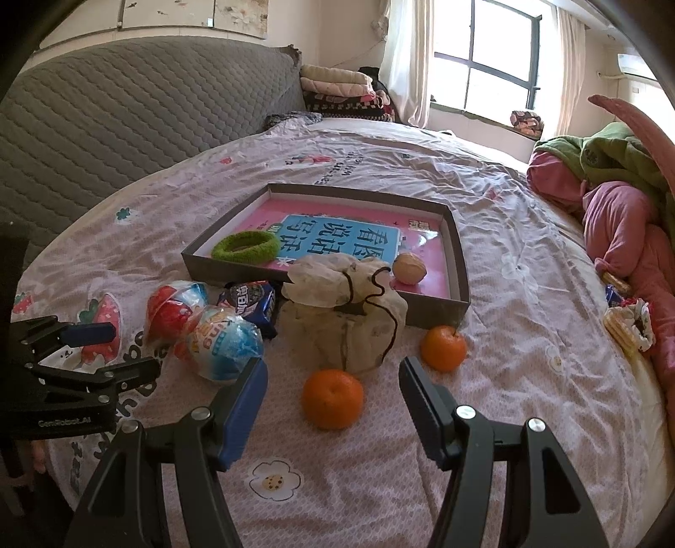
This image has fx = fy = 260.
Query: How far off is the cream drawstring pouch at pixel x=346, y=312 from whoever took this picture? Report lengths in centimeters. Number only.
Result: 18.1
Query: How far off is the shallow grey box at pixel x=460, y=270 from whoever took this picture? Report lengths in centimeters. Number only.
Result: 25.3
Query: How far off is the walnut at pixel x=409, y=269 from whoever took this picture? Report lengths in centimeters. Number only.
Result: 25.1
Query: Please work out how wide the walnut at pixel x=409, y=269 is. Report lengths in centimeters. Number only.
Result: 3.5
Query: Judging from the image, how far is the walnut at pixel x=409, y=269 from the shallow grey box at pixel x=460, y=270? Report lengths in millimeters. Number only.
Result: 59
